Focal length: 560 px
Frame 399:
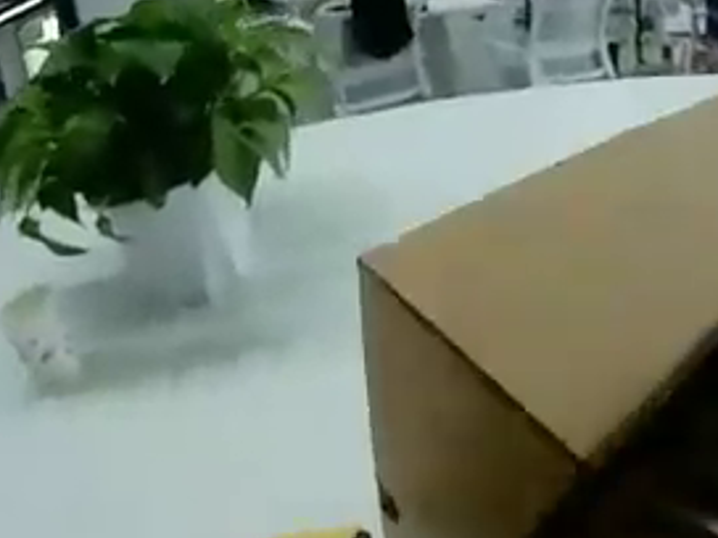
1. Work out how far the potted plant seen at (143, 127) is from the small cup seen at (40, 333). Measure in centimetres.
About 20.7 cm.
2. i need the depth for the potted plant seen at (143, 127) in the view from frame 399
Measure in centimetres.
About 43.7 cm.
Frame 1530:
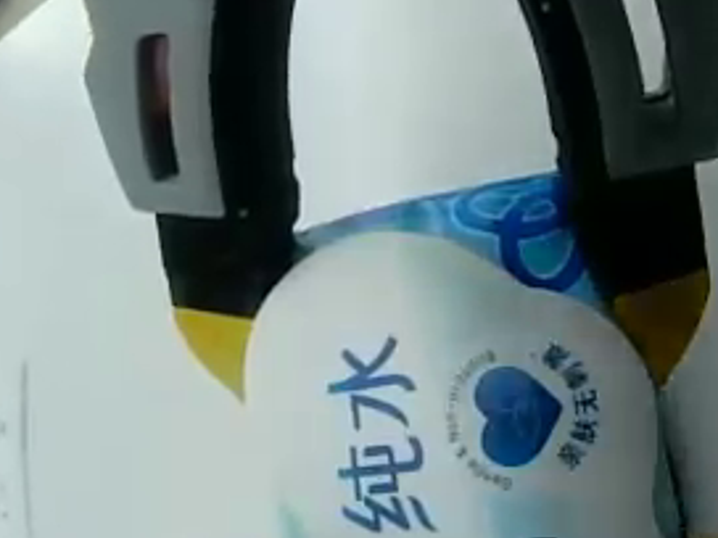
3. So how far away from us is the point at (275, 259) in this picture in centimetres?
About 10.5 cm.
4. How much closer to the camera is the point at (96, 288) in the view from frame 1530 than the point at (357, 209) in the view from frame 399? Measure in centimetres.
38.9 cm.
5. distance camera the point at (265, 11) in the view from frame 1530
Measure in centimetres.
About 8.2 cm.
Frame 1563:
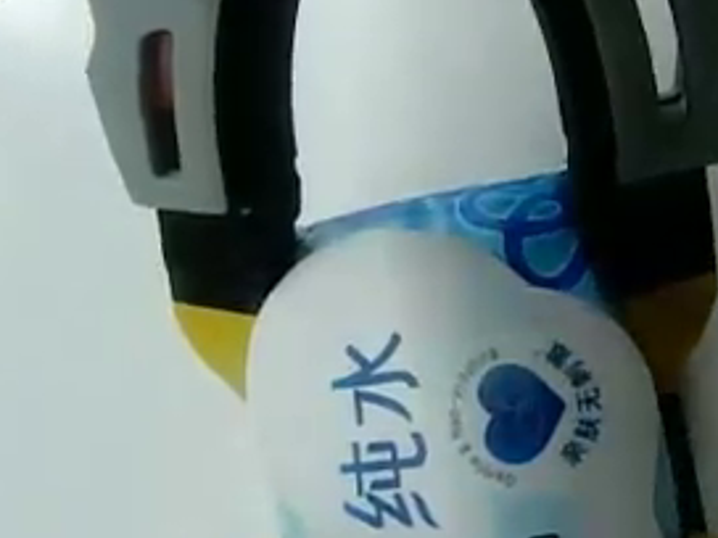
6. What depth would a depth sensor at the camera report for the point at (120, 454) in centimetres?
About 19.6 cm.
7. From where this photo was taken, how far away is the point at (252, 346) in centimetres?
About 10.8 cm.
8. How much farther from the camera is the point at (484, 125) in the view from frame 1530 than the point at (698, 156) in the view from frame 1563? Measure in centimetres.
15.1 cm.
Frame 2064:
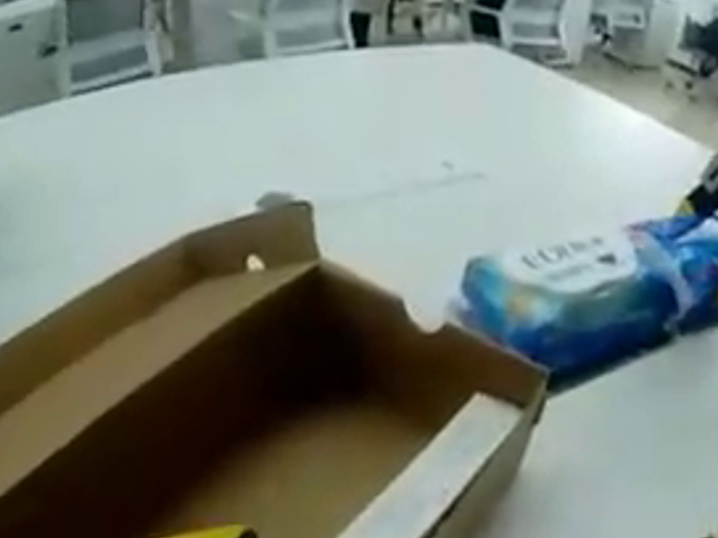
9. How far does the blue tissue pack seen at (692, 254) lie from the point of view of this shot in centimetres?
About 40.5 cm.
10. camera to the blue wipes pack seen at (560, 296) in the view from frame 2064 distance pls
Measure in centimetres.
About 35.0 cm.
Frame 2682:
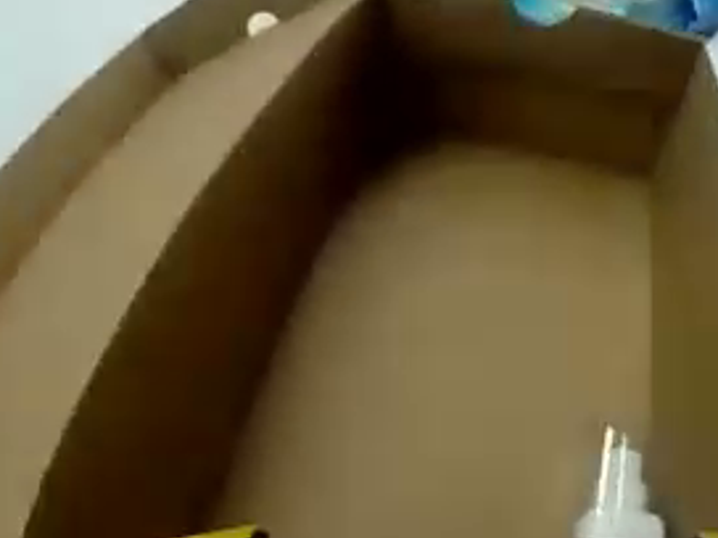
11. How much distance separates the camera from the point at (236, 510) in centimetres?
About 17.4 cm.
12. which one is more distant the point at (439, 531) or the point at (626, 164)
The point at (626, 164).
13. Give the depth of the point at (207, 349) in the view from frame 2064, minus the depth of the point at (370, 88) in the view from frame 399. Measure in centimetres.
-222.0 cm.
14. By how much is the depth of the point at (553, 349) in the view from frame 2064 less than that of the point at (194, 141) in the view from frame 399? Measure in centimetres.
10.8 cm.
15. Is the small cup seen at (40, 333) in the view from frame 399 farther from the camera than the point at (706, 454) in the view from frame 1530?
Yep.
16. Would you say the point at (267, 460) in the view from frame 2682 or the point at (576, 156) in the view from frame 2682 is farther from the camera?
The point at (576, 156) in the view from frame 2682.
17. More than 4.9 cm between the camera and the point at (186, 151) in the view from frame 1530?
Yep.
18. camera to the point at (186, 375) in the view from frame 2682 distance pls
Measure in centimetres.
About 15.6 cm.
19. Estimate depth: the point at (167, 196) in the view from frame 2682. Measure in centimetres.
About 16.2 cm.
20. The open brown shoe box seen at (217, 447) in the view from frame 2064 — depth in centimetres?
About 31.5 cm.
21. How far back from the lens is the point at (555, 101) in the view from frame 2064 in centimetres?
About 89.4 cm.
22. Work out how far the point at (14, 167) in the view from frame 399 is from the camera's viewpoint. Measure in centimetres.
About 38.4 cm.
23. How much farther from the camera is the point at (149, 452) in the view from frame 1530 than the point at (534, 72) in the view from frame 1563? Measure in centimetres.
3.3 cm.
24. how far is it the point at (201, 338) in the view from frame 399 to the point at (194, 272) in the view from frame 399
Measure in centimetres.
About 7.2 cm.
